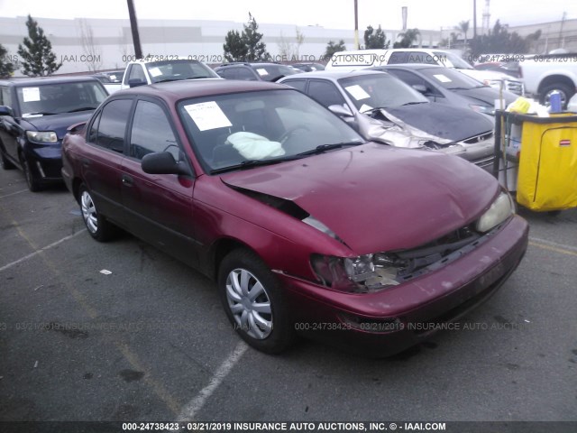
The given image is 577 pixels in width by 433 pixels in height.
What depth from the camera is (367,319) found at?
7.85ft

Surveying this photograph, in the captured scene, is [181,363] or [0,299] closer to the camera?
[181,363]

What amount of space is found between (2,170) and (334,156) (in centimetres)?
897

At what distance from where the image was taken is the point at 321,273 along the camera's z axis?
2.53 m

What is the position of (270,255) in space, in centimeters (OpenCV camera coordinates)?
(-11, 22, 270)

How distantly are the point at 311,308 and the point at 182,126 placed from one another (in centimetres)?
174

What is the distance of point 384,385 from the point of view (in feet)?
8.87

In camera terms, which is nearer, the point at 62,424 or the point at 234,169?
the point at 62,424

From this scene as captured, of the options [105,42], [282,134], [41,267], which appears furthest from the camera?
[105,42]

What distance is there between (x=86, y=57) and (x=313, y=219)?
53351 mm

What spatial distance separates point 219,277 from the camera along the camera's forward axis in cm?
322

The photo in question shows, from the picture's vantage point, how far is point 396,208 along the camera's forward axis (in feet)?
8.91

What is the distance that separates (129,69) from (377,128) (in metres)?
8.21

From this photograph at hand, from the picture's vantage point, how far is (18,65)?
110 feet

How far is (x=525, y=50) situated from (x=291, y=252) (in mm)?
54876

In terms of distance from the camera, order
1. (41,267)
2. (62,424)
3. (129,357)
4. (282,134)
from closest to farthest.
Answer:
(62,424) → (129,357) → (282,134) → (41,267)

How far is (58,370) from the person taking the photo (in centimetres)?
307

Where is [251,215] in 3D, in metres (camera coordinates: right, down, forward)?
(-0.22, -0.01, 2.84)

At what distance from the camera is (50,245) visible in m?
5.32

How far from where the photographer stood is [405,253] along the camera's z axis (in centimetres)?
260

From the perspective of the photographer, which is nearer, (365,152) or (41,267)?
(365,152)

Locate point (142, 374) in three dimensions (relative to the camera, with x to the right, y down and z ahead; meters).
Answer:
(-0.91, 0.99, 2.96)

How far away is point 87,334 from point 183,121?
1719mm
